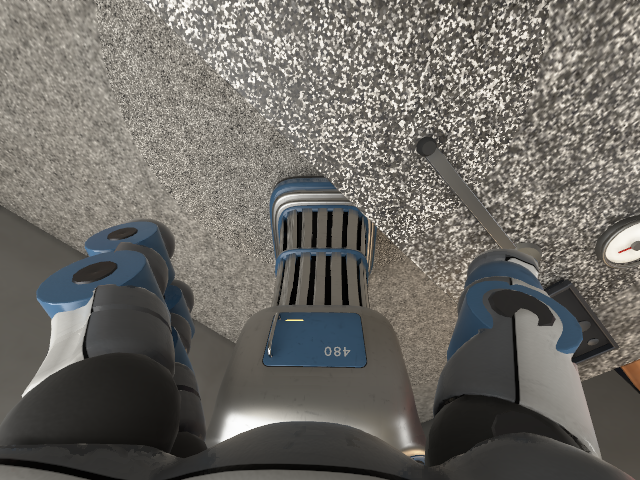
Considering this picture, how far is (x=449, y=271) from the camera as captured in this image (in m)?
0.467

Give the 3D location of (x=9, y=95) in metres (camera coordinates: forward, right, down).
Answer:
(1.056, -1.264, -0.588)

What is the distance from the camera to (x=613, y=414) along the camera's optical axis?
1.447 m

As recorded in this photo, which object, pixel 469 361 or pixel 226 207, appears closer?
pixel 469 361

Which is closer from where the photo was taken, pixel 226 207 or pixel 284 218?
pixel 284 218

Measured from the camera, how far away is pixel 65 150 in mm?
1157

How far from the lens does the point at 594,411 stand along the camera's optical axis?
1.505m

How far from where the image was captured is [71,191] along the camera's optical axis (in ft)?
4.108

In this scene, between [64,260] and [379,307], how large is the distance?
67.71 inches

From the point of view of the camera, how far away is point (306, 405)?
1.298 ft

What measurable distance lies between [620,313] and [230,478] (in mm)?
767

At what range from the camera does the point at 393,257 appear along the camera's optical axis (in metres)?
1.377

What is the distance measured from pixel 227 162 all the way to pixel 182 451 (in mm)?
1229

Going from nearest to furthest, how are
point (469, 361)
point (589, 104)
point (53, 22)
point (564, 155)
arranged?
point (469, 361) → point (589, 104) → point (564, 155) → point (53, 22)

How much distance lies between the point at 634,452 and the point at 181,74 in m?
2.762

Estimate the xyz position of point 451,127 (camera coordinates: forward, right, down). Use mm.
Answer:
(352, 178, -153)

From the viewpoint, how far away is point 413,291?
1.485 metres

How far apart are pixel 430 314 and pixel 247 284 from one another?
1.106 m

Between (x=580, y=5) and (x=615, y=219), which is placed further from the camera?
(x=615, y=219)

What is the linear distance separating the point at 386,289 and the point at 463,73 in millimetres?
1278

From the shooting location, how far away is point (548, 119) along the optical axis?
13.51 inches

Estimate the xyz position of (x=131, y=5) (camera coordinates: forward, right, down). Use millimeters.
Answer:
(904, -657, -818)

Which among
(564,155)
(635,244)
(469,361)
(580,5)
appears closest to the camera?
(469,361)
